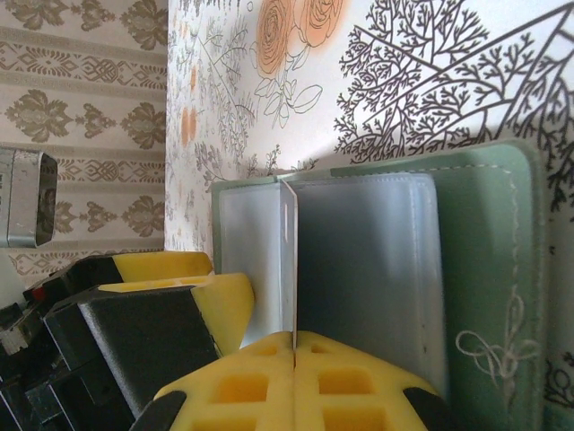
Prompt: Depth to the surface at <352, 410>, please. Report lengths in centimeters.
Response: I'd say 5.8 cm.

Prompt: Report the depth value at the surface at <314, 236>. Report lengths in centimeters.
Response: It's about 10.7 cm away.

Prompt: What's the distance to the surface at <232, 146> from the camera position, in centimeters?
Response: 20.4 cm.

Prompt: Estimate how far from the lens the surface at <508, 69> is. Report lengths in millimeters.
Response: That's 60 mm.

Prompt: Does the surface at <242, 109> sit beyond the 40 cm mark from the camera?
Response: no

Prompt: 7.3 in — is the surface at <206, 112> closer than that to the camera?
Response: no

